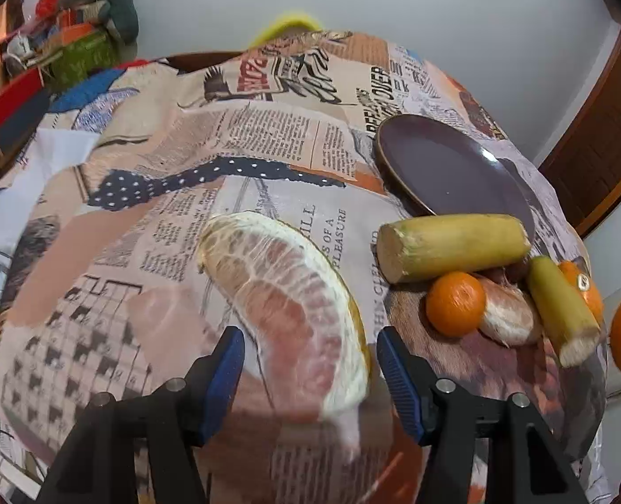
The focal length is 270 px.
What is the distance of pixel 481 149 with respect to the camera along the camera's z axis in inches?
10.89

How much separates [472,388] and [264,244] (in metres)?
0.141

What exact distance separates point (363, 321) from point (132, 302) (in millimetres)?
123

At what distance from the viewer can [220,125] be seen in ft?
0.707

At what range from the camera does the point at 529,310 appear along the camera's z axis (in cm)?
14.5

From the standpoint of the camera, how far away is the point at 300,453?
3.68 inches

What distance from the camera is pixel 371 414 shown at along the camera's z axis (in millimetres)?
107

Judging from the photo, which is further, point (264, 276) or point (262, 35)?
point (262, 35)

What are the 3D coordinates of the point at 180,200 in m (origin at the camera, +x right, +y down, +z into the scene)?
(-0.083, -0.034, 0.158)

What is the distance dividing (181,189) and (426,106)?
443 millimetres

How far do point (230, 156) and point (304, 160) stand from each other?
5.7 cm

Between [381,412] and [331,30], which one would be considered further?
[331,30]

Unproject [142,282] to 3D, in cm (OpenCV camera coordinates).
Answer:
(-9.0, 1.6, 12.6)

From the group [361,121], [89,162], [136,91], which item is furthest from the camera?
[136,91]

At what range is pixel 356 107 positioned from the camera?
29.2 cm

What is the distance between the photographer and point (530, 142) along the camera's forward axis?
5.172 ft

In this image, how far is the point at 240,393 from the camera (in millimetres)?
106

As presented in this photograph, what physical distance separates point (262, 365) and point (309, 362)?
0.021 meters

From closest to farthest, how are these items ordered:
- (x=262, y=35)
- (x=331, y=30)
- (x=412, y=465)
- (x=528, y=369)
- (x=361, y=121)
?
(x=412, y=465) < (x=528, y=369) < (x=361, y=121) < (x=331, y=30) < (x=262, y=35)

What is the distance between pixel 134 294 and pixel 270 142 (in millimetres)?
154

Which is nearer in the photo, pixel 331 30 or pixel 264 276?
pixel 264 276

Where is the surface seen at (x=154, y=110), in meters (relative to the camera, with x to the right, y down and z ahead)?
(-0.176, -0.162, 0.241)

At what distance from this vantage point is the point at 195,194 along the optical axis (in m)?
0.160
